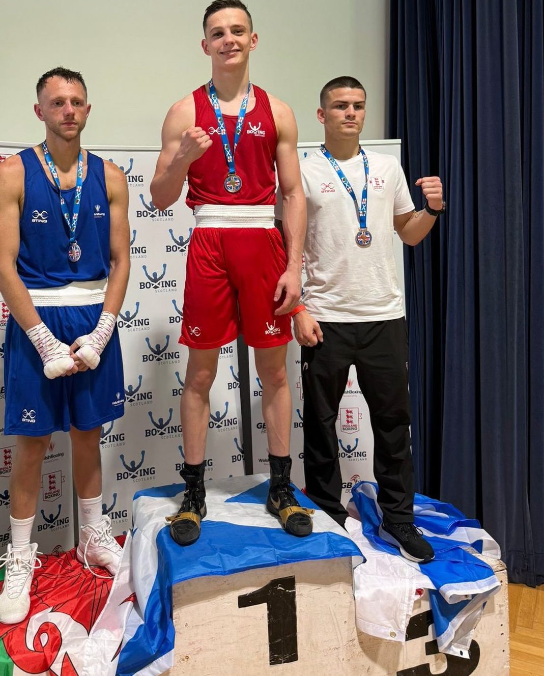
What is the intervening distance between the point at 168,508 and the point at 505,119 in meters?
2.25

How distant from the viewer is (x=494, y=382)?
2863 mm

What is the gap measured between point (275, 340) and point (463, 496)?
5.30ft

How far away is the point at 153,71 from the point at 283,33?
793mm

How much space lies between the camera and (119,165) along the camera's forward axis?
9.04 feet

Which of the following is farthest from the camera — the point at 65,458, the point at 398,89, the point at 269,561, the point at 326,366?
the point at 398,89

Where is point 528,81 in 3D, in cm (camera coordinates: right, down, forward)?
(116, -116, 275)

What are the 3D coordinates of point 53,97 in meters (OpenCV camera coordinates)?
(-0.71, -0.78, 1.93)

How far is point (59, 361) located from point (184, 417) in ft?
1.46

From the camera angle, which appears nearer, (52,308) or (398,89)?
(52,308)

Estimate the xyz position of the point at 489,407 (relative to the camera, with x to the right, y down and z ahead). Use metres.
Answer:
(1.03, 0.33, 2.89)

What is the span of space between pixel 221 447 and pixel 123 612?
1.15 meters

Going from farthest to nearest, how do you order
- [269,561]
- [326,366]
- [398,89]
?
[398,89] > [326,366] > [269,561]

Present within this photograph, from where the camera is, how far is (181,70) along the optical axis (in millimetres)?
3138

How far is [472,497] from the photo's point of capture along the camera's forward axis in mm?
2997

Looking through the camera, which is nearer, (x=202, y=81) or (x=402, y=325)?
(x=402, y=325)

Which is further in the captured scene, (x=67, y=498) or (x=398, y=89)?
(x=398, y=89)

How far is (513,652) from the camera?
226cm

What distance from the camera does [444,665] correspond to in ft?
6.53

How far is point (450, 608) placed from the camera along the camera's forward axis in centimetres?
198

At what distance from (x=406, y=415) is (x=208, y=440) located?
3.76ft

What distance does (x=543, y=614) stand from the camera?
8.29 feet

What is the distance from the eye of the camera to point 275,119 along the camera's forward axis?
6.42 feet
